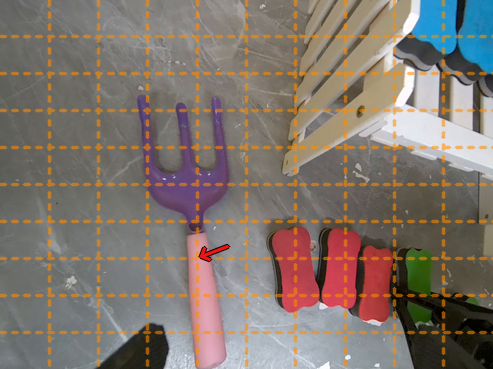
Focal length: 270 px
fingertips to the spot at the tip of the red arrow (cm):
14.9
